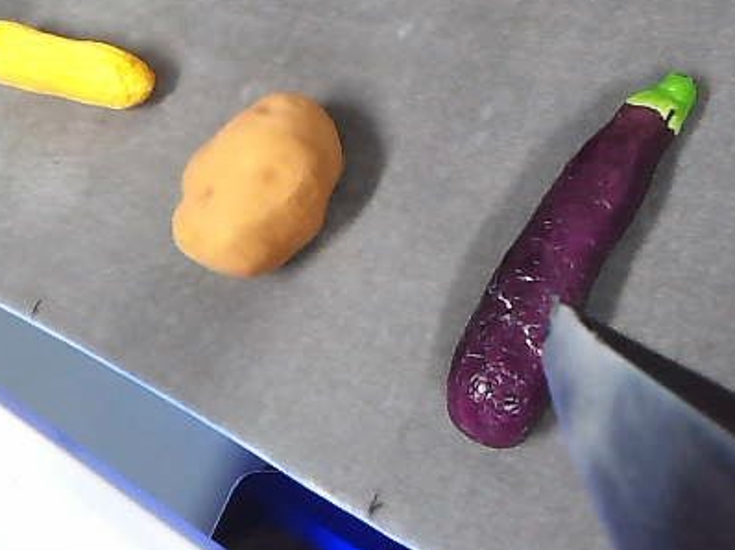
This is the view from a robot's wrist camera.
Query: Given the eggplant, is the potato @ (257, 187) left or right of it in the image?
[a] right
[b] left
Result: b
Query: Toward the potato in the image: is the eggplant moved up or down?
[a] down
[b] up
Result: b
